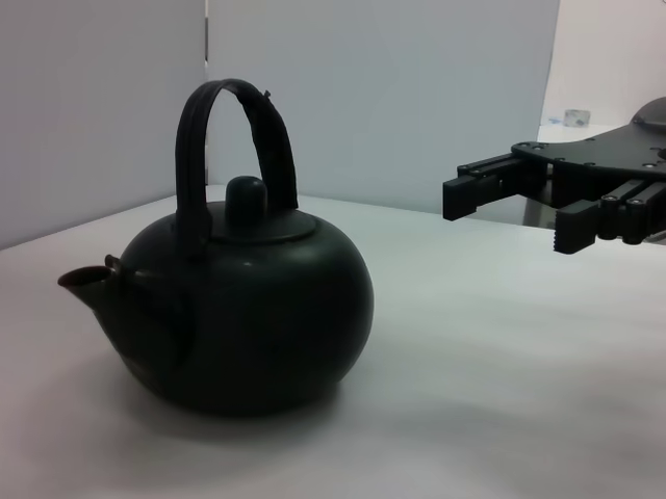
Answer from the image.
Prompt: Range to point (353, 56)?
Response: Maybe 72.9 cm.

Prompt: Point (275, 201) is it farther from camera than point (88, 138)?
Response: Nope

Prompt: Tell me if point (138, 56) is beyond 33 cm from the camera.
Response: Yep

